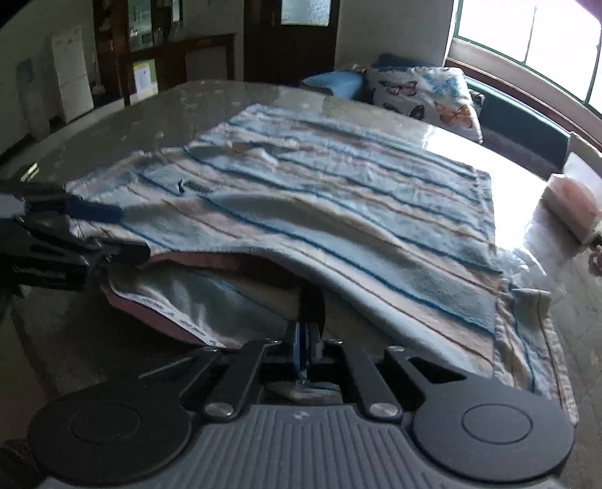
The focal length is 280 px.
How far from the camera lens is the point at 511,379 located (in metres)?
0.150

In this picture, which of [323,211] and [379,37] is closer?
[323,211]

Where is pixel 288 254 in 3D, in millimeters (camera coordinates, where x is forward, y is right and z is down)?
(197, -9, -5)

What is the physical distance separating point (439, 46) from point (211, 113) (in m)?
1.728

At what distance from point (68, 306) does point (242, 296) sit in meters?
0.157

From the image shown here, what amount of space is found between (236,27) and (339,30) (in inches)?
37.10

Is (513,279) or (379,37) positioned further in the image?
(379,37)

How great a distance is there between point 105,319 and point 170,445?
0.575ft

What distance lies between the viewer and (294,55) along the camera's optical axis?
187.1cm

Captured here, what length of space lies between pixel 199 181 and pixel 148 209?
0.067 m

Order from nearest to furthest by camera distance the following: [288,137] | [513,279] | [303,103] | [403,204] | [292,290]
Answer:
1. [292,290]
2. [513,279]
3. [403,204]
4. [288,137]
5. [303,103]

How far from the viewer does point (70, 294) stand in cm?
17.8

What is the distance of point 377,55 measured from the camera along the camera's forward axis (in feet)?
4.822

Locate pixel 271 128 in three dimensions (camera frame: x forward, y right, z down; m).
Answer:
(0.386, -0.045, -0.199)

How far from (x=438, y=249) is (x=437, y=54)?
73.15 inches

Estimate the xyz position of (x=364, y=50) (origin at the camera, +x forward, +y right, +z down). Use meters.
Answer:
(1.488, 0.436, -1.455)

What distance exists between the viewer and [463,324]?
0.176 metres

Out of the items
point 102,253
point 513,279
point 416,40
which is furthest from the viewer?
point 416,40

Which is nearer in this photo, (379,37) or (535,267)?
(535,267)

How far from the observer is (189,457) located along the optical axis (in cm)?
4.1

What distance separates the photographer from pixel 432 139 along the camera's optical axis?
42.6 cm

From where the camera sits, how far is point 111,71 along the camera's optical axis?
2702 millimetres

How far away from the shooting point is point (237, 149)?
1.078 feet
